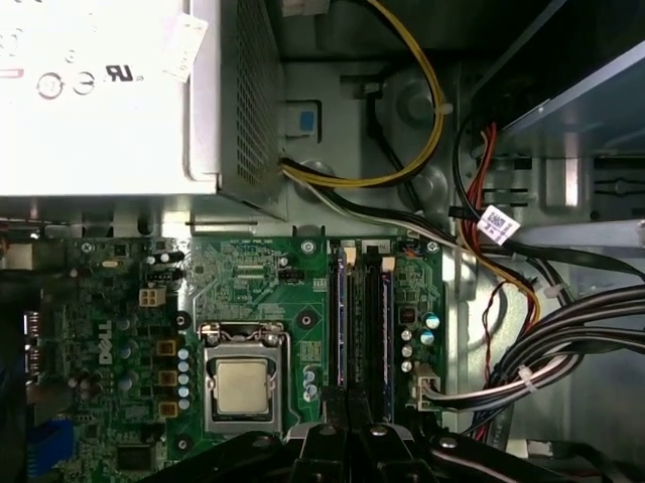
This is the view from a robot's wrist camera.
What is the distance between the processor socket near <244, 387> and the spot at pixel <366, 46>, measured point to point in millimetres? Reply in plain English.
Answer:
My estimate is 207 mm.
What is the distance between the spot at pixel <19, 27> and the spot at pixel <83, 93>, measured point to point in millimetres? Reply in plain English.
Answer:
My estimate is 22 mm.
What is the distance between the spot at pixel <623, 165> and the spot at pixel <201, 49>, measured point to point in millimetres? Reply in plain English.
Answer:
My estimate is 252 mm.
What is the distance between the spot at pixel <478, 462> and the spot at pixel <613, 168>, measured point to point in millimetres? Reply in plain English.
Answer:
My estimate is 222 mm.
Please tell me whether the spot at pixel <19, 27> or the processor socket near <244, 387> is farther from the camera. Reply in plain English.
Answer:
The processor socket near <244, 387> is deeper.
